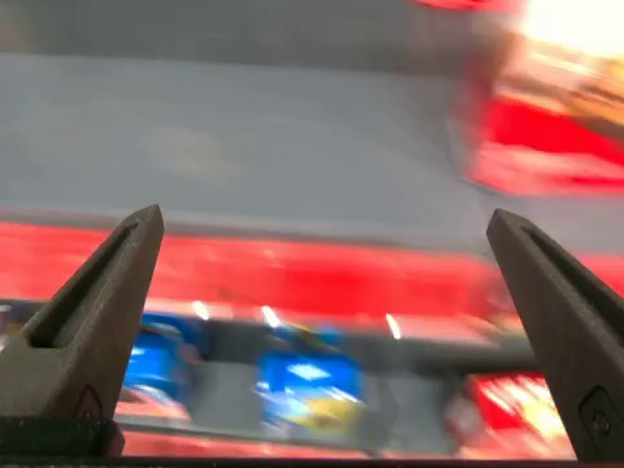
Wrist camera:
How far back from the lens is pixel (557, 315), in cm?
9.2 centimetres or so.
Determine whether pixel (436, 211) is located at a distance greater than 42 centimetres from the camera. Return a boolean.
false
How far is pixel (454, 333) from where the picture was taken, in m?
I'd say 0.209 metres.
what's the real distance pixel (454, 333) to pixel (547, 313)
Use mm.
They're about 118 millimetres apart.
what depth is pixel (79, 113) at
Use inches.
About 9.4 inches from the camera.
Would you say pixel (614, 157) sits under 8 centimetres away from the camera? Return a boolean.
false
